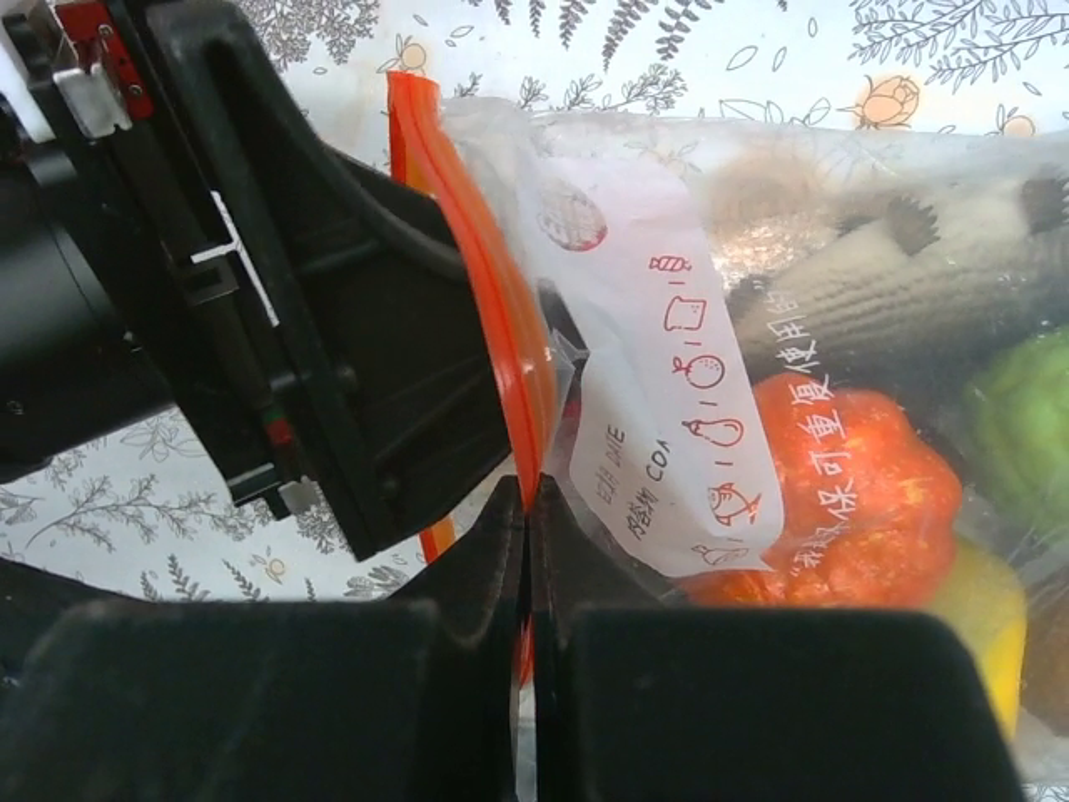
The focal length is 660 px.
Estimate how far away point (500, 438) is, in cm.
15.6
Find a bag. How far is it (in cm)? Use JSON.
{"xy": [777, 343], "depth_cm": 21.0}
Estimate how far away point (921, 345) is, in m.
0.206
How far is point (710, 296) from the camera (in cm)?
16.2
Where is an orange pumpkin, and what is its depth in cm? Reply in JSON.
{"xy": [871, 497], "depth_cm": 18.0}
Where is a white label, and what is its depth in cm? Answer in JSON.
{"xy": [673, 468], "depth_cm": 14.9}
